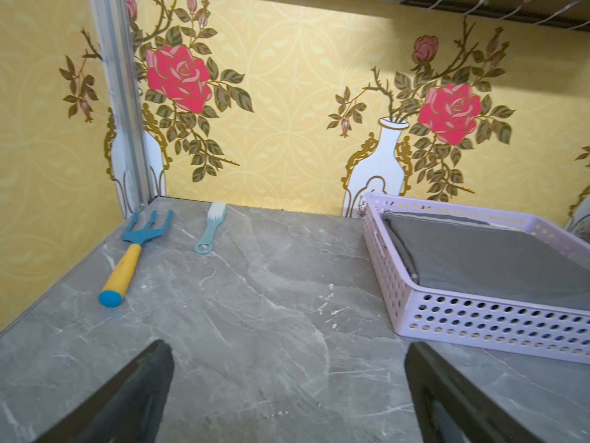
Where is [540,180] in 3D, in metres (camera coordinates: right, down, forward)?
(0.563, -0.088, 0.589)

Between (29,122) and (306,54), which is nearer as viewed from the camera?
(29,122)

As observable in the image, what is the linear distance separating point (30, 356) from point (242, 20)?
539mm

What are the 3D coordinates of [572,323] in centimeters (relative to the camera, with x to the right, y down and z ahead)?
(30.4, 10.4, 28.7)

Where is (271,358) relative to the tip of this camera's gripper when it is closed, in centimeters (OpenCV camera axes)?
(-2.2, 9.2, 17.7)

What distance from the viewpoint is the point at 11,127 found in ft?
0.940

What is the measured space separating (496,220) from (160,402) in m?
0.608

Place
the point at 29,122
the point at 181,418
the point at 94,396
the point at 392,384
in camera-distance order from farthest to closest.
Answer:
the point at 29,122 → the point at 392,384 → the point at 181,418 → the point at 94,396

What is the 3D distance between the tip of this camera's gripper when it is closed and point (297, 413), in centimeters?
18.1

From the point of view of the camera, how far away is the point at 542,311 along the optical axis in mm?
281

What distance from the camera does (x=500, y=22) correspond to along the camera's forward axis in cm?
45.2

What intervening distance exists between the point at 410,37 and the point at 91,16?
55.6cm

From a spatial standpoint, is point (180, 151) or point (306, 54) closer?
point (306, 54)

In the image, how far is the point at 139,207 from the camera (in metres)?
0.551

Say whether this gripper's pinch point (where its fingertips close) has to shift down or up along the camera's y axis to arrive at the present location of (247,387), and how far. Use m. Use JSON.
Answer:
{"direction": "down", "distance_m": 0.105}

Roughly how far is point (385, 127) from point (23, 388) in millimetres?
630

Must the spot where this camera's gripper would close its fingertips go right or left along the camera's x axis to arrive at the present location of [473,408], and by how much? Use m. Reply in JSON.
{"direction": "right", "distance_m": 0.048}

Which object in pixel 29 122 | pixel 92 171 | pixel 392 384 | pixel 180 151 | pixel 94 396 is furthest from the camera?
pixel 180 151

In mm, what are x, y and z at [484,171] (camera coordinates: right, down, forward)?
(429, -106, 576)

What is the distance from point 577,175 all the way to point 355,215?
50.1 cm

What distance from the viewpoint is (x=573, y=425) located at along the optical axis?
0.851ft

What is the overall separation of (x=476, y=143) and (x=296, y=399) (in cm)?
59.0

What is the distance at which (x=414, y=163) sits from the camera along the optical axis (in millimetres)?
564

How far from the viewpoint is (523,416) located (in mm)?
260

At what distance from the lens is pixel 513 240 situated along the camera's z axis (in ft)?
1.425

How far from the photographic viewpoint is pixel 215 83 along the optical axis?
1.580ft
